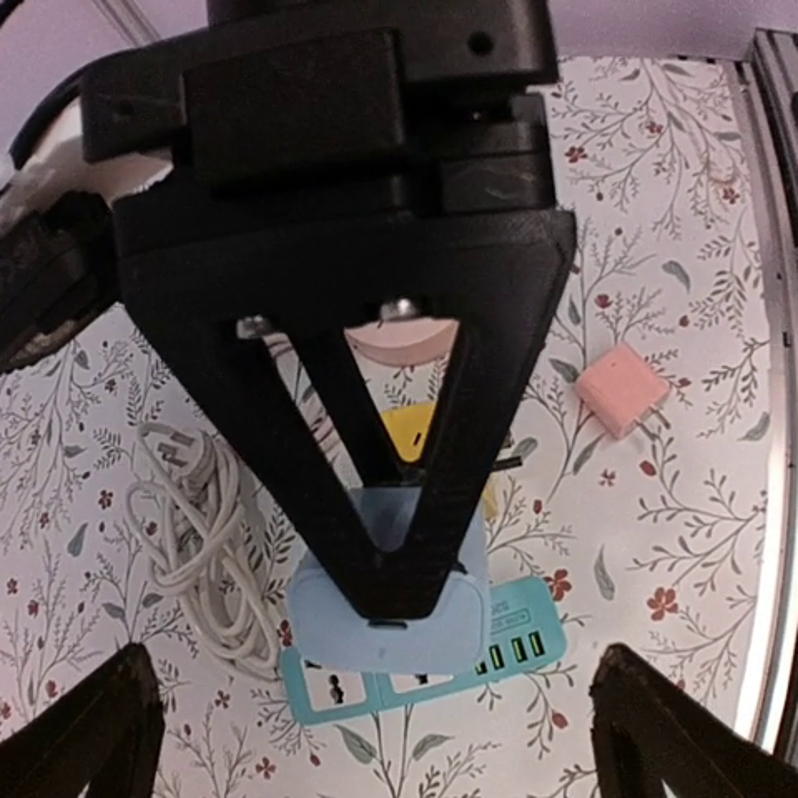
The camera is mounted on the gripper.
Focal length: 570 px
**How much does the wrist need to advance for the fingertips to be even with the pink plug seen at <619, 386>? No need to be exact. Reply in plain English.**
The forward offset of the pink plug seen at <619, 386> from the gripper's fingertips along the gripper's axis is 22 centimeters.

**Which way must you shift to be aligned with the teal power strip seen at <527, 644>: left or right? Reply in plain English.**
Relative to the end effector, the teal power strip seen at <527, 644> falls on the right.

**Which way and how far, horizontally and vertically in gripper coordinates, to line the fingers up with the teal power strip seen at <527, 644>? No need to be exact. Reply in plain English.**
To center the teal power strip seen at <527, 644> on the tool axis, the gripper moves 8 centimeters to the right and 14 centimeters down.

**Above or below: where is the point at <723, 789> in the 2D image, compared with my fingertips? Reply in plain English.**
In the 2D image, the point at <723, 789> is below the fingertips.

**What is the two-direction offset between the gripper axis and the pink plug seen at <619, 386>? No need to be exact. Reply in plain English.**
To line the gripper up with the pink plug seen at <619, 386> in its own frame, it should move 14 centimeters to the right and 4 centimeters down.

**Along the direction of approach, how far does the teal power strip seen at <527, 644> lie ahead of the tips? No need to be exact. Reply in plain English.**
The teal power strip seen at <527, 644> lies ahead of the gripper tips, along the gripper axis, by 12 centimeters.

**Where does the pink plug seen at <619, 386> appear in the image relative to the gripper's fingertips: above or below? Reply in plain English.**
In the image, the pink plug seen at <619, 386> is above the gripper's fingertips.

